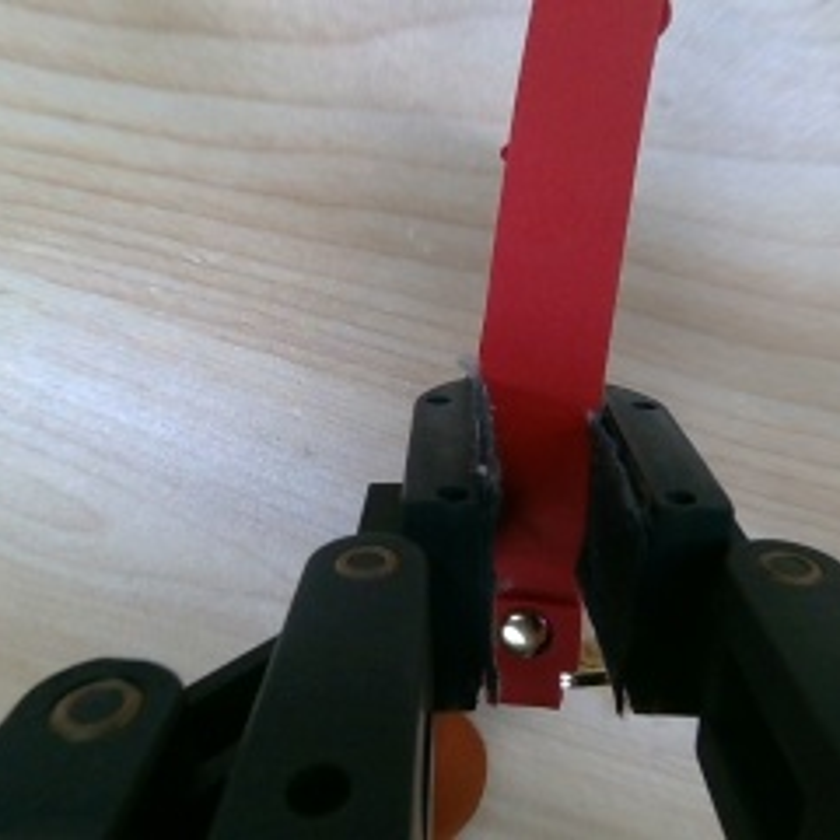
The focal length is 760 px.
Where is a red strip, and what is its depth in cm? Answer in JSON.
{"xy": [593, 36], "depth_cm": 8.4}
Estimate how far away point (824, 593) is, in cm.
7.0
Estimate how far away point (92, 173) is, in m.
0.155
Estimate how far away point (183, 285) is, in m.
0.159
